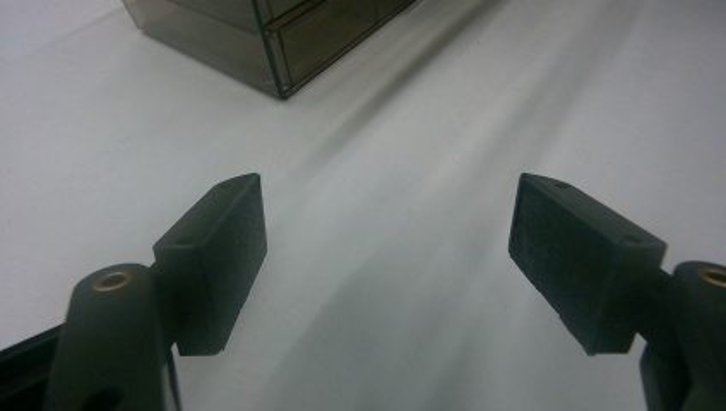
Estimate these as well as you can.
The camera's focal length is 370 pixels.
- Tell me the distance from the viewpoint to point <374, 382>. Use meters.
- Looks like 0.104 m.
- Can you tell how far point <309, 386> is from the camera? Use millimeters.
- 105 mm or so.
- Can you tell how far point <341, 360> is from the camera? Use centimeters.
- Depth: 10.9 cm.
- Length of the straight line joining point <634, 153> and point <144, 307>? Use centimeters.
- Just about 17.6 cm.
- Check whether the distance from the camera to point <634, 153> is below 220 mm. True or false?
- true
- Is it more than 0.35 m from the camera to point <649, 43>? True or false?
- false
